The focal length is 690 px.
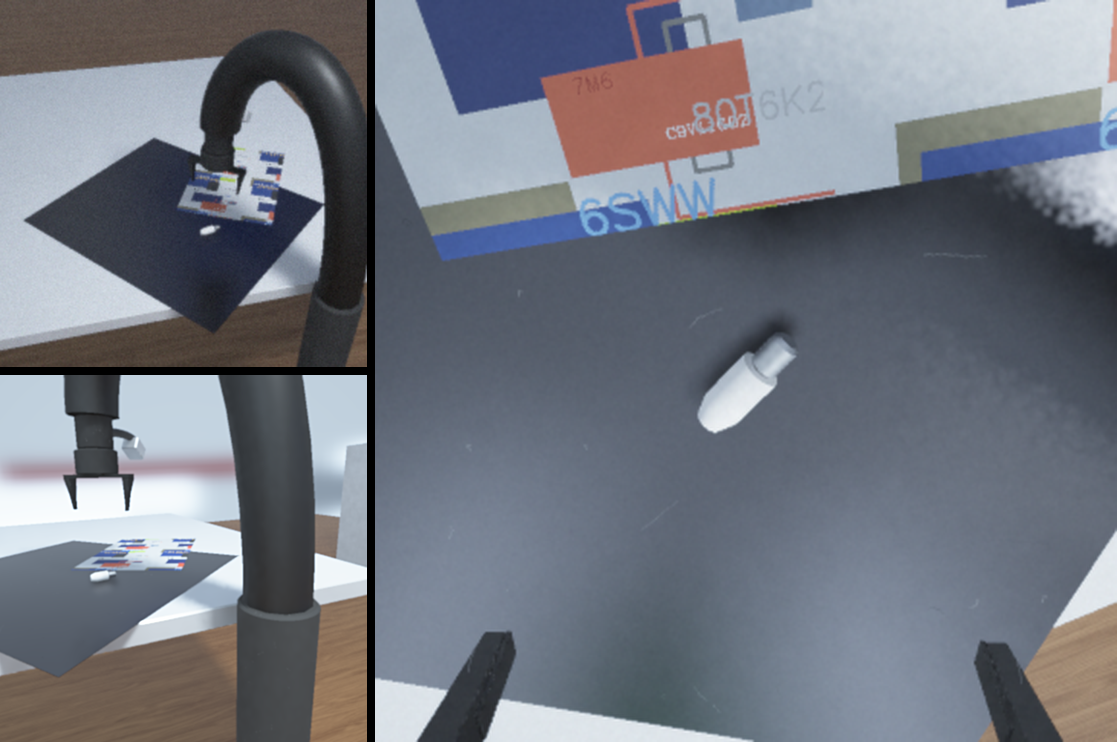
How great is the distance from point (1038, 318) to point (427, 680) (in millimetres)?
315

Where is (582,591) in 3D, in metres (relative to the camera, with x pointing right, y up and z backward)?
(-0.069, -0.094, -0.295)

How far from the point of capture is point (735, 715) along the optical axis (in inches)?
13.15

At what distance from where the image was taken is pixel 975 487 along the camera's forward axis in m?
0.256

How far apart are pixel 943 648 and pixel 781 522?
3.97 inches

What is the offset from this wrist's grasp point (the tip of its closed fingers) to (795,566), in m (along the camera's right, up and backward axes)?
(0.020, -0.026, -0.147)

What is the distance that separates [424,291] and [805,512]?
15.6 cm

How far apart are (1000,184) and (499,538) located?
0.226 m

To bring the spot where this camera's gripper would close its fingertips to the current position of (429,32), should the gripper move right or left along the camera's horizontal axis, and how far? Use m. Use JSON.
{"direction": "left", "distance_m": 0.084}

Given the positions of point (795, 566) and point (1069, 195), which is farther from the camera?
point (795, 566)

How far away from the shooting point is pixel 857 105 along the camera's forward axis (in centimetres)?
19.0

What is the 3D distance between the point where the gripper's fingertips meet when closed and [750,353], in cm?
11.4

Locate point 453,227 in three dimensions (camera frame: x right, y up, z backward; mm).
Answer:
(-90, 44, -214)

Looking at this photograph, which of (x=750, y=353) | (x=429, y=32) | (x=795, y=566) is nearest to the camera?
(x=429, y=32)

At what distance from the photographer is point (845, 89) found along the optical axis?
18.8 cm

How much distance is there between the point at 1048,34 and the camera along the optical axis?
7.04 inches

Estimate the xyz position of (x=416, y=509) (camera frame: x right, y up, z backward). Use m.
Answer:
(-0.130, -0.055, -0.275)

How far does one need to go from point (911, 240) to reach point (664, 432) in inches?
4.26

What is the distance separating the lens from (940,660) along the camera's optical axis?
0.306m

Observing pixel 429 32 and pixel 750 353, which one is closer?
pixel 429 32

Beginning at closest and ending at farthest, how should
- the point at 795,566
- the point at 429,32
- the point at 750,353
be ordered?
the point at 429,32 → the point at 750,353 → the point at 795,566

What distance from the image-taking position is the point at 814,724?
0.334 m

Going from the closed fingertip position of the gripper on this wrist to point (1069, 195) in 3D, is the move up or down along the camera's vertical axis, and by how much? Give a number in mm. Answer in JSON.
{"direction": "up", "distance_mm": 104}

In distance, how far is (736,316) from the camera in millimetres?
225

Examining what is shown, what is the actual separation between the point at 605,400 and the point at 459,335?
2.10 inches

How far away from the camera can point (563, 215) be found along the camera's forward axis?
210 mm
